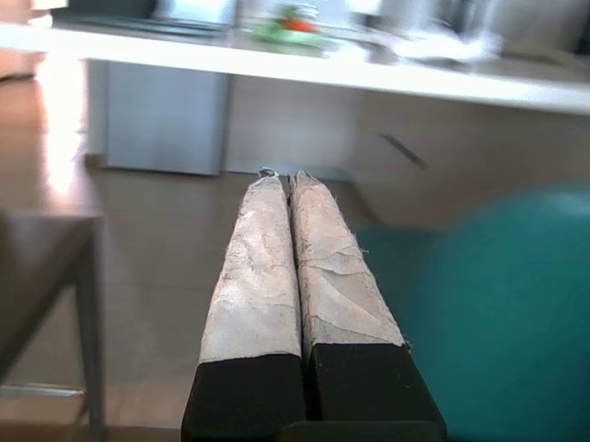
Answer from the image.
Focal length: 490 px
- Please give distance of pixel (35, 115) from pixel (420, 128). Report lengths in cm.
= 266.1
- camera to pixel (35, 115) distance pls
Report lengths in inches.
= 124.8
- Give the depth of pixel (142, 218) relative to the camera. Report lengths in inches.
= 79.8
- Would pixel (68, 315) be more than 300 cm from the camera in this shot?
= No
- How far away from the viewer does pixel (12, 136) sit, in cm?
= 273.0
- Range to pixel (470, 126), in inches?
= 58.8
